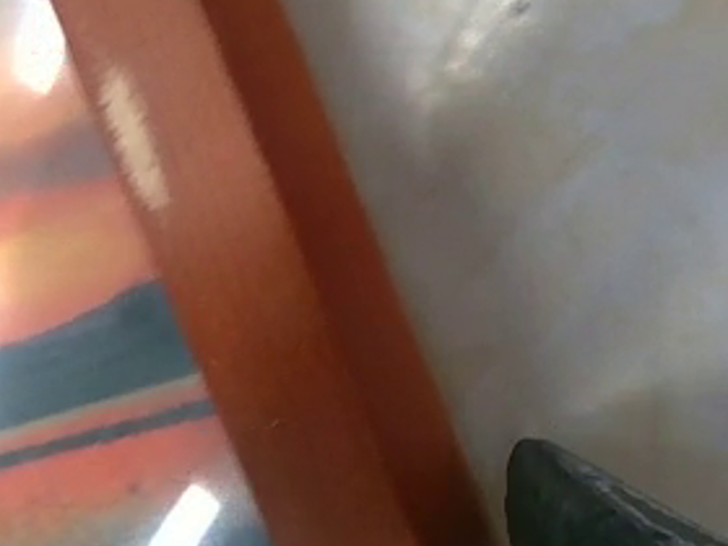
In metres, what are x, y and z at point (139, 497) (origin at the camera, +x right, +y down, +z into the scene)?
(-0.037, 0.037, 0.179)

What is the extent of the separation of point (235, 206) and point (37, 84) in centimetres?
4.5

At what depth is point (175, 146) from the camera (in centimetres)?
13.9

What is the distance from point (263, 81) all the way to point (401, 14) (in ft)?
0.061

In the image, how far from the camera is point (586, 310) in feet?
0.464

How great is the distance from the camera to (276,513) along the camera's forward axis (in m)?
0.149

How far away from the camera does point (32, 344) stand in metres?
0.178

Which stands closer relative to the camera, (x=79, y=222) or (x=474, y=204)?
(x=474, y=204)

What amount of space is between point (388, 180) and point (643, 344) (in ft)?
0.122

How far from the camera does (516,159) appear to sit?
0.457 feet

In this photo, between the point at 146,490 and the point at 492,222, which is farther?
the point at 146,490

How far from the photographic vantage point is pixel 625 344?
0.141 meters

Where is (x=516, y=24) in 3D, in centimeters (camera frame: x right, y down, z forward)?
(1.7, -2.9, 13.4)

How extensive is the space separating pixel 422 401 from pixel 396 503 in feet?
0.046

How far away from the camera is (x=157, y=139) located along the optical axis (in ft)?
0.455

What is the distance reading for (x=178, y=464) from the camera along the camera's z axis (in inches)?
6.81

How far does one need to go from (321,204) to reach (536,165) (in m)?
0.026

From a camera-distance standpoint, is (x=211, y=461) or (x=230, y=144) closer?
(x=230, y=144)

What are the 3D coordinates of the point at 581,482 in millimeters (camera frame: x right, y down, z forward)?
(24, 24, 129)

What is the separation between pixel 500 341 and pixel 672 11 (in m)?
0.045

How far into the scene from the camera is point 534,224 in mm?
141
